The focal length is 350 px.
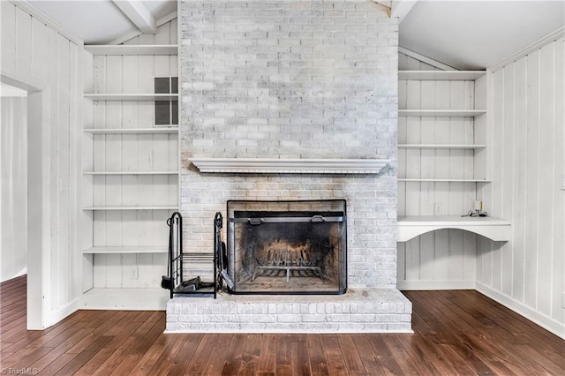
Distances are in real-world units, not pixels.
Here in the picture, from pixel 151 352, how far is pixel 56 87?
230 cm

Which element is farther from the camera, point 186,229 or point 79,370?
point 186,229

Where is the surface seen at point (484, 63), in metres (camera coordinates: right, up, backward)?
(2.03, 1.25, -3.57)

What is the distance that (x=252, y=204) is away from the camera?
3.08 metres

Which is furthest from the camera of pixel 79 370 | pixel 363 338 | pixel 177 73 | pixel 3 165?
pixel 3 165

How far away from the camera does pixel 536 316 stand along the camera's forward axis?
2.94 metres

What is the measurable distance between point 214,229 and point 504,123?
2.90 metres

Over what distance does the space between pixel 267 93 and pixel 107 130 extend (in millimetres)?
1547

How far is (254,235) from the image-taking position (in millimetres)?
3111

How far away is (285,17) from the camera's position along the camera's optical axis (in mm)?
3096

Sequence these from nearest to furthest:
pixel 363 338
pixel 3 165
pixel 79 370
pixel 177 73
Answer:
pixel 79 370 < pixel 363 338 < pixel 177 73 < pixel 3 165

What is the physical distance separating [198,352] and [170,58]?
2.71 metres

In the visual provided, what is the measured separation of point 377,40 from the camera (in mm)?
3115

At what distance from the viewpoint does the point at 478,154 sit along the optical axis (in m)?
3.79

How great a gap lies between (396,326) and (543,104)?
7.09 feet

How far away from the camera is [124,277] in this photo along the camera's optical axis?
11.7 feet

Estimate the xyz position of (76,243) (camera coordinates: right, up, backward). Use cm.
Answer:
(-190, -51, -326)

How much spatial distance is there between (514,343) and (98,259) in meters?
3.68

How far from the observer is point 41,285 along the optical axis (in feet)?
9.39

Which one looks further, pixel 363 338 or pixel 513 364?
pixel 363 338

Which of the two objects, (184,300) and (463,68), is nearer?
(184,300)

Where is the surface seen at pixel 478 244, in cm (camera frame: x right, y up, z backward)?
(211, -60, -381)

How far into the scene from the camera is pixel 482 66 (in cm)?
363
